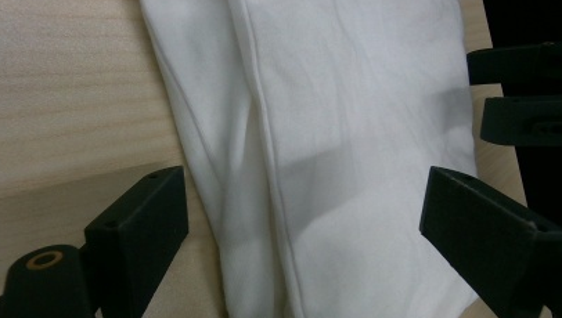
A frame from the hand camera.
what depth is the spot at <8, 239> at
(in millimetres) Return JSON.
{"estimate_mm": 76}
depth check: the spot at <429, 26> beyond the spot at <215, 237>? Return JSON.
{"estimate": true}
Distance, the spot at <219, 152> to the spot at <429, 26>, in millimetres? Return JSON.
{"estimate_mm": 138}
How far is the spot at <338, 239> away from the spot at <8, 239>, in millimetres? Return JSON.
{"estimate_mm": 102}
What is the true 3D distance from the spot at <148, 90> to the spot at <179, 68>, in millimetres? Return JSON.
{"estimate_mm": 13}
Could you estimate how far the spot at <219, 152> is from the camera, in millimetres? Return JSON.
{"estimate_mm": 106}
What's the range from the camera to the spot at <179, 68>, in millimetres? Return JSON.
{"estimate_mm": 100}
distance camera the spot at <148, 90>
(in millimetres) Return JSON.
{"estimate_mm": 100}
